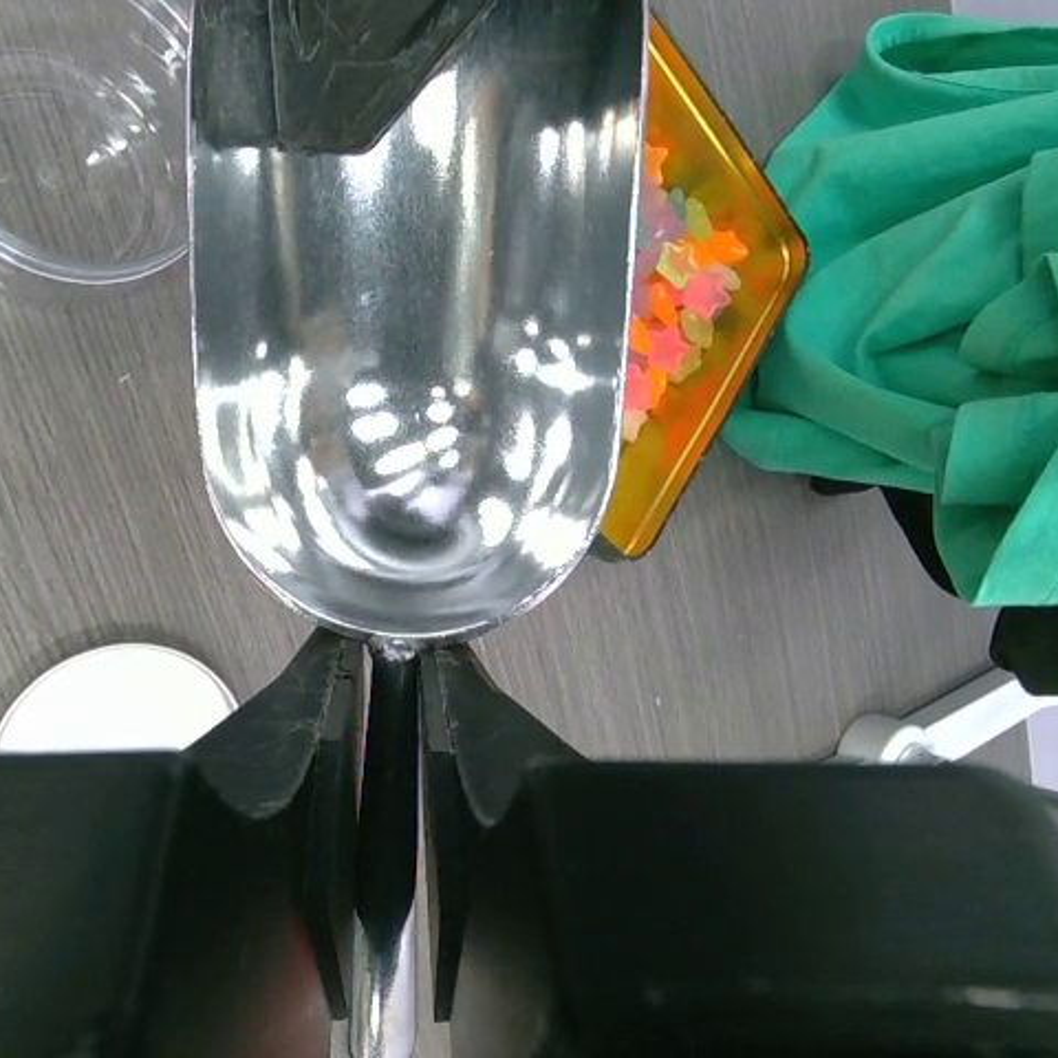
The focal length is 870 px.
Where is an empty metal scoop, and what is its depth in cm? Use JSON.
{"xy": [406, 375], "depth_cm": 12.1}
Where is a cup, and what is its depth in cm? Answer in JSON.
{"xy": [42, 133], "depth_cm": 26.8}
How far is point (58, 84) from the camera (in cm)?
26.9
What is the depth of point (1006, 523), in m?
0.259
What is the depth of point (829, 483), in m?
0.432
